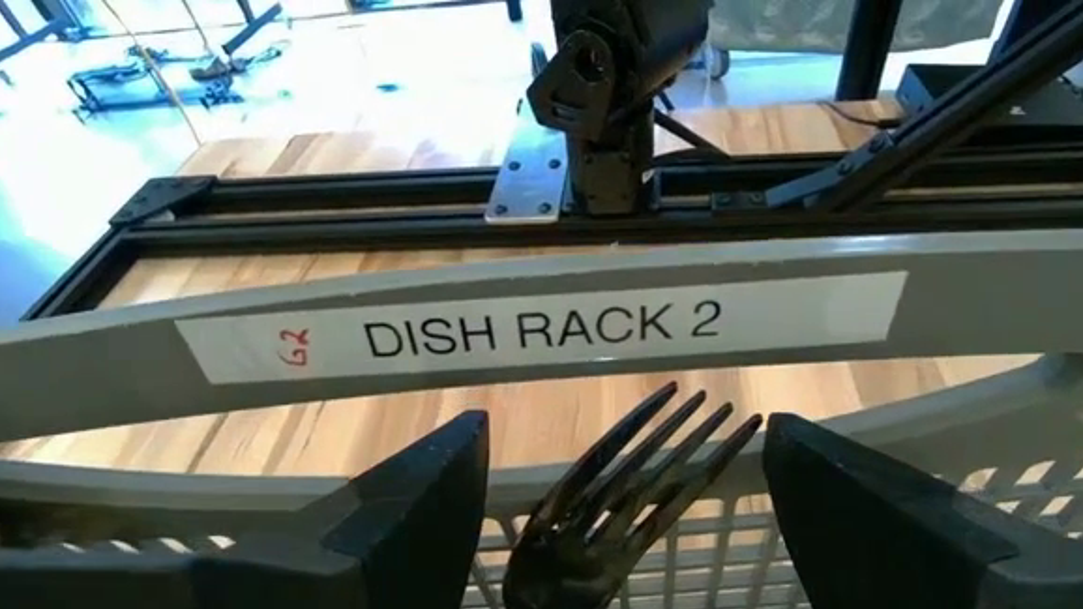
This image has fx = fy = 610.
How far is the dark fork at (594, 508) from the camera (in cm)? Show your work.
Real size ≈ 2.2 cm
Edge pixels: (561, 480), (645, 552)
Size in the image = √((645 − 561)² + (552 − 480)²) = 111 px
Depth = focal length × real size / size in the image = 610 × 2.2 / 111 = 12.1 cm
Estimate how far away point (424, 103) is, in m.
2.294
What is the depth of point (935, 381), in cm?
31.5
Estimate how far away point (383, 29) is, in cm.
282.6
